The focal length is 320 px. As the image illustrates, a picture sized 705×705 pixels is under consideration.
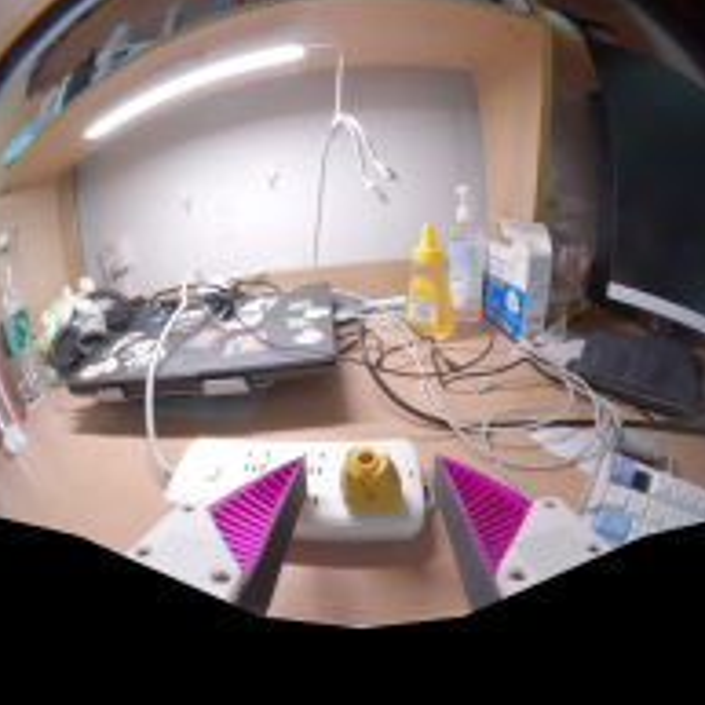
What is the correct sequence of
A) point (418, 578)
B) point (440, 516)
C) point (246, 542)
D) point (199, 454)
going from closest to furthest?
point (246, 542) < point (418, 578) < point (440, 516) < point (199, 454)

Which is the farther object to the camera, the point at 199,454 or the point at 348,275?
the point at 348,275

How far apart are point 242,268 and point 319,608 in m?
0.683

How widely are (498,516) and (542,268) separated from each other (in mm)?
345

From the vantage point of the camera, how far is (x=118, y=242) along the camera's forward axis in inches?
24.01

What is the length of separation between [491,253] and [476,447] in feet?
0.997

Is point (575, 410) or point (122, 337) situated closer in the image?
point (575, 410)

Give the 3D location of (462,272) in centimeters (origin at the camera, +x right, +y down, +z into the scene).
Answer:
(15.9, -11.6, 43.6)

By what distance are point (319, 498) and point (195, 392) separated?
17.6 cm

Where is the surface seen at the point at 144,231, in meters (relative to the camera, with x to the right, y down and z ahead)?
(-0.513, -0.287, 0.615)

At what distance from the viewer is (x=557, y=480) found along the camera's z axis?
0.632 feet

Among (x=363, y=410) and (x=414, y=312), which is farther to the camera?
(x=414, y=312)

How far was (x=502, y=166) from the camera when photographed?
40.0 cm

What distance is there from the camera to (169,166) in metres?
0.550

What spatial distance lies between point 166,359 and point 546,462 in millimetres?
379

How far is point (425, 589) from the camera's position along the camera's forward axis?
143 mm

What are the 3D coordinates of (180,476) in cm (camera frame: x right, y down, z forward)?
(-12.7, 9.3, 19.9)

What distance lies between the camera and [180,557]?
68 millimetres

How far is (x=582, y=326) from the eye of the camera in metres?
0.409

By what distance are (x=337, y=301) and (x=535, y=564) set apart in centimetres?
48.5

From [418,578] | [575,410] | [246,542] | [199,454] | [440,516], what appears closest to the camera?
[246,542]

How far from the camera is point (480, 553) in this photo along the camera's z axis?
0.075 m

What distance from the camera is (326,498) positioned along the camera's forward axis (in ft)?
0.598
